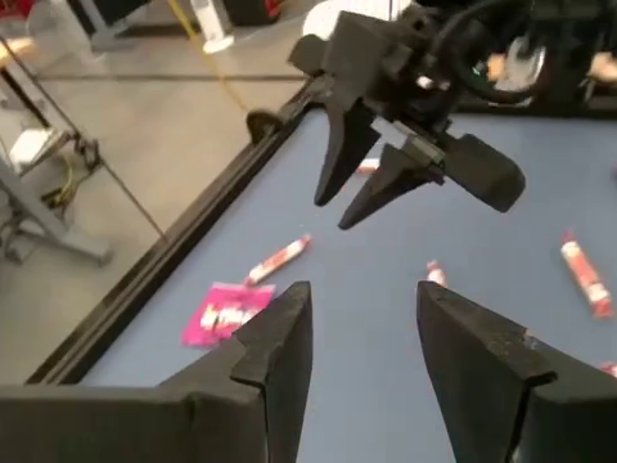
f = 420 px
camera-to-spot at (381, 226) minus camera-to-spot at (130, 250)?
-1.54 meters
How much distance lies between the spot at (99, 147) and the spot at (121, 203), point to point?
0.83 meters
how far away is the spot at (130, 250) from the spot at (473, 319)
2.11 meters
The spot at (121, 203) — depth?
2.32 meters
